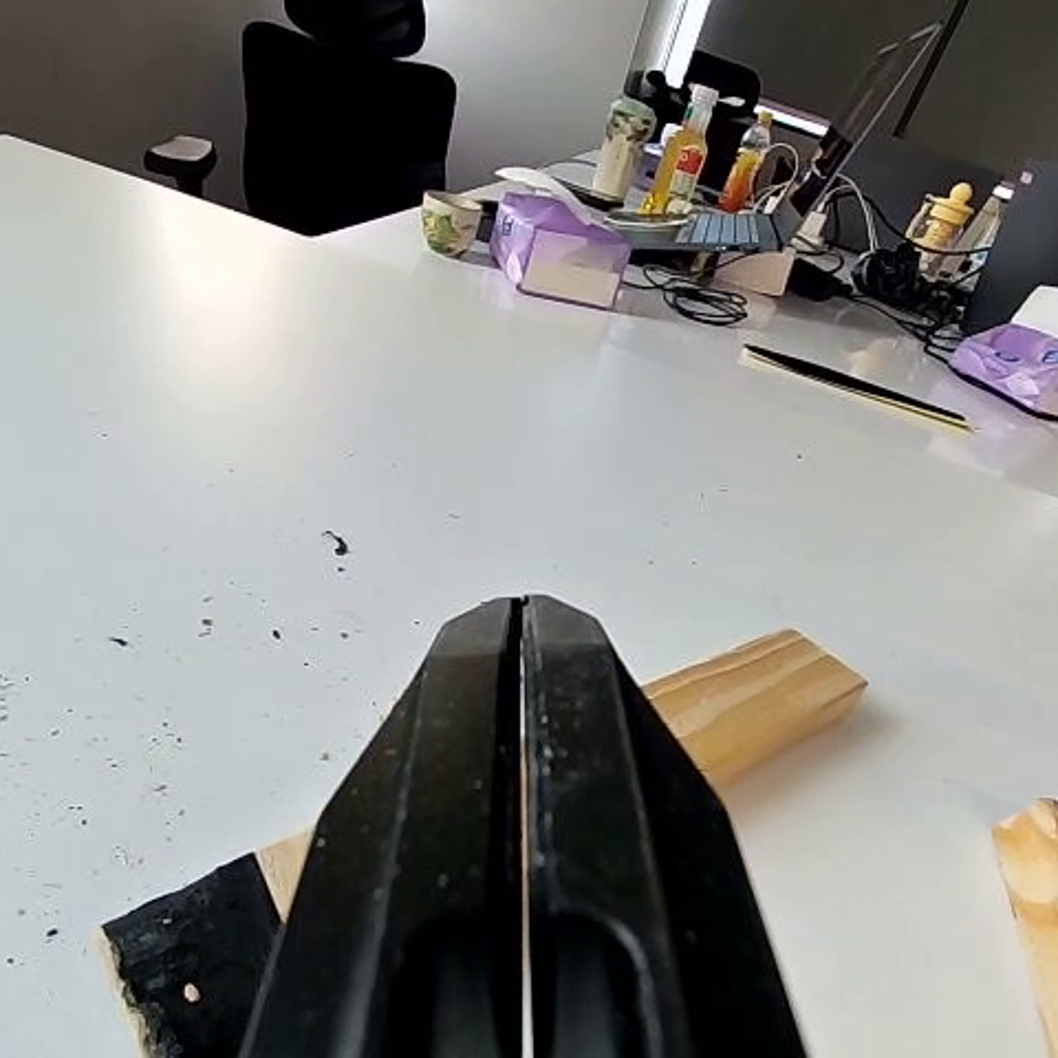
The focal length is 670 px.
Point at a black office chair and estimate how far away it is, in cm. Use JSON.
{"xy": [338, 100], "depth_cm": 146.1}
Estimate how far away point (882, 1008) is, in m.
0.165
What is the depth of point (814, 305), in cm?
93.7
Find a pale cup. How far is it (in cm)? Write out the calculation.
Location: (452, 221)
Edges: (422, 224), (479, 224)
Apparent span = 479 - 422 = 57 px
Physical span ~ 5.2 cm
Distance = focal length * physical span / apparent span = 670 * 5.2 / 57 = 61.1 cm
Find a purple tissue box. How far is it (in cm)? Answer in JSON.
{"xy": [558, 247], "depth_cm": 57.9}
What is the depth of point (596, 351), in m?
0.530
